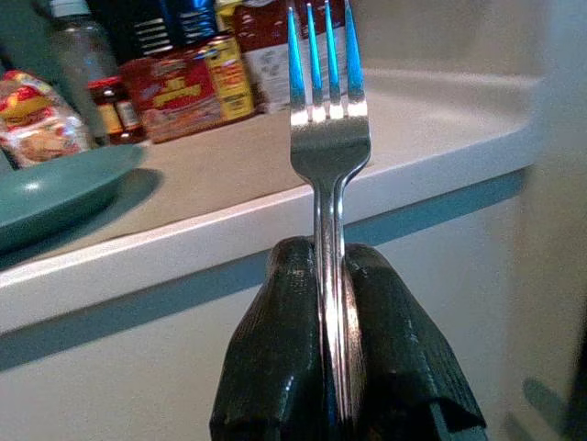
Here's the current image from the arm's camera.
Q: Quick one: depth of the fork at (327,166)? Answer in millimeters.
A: The depth is 113 mm.
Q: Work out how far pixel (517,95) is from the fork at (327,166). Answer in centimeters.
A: Straight line: 24.5 cm.
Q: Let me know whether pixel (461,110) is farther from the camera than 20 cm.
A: yes
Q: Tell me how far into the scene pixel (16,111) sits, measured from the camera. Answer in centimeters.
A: About 49.1 cm from the camera.
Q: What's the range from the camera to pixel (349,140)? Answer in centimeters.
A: It's roughly 11.7 cm from the lens.
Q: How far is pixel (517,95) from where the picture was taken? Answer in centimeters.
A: Pixel (517,95) sits about 28.2 cm away.
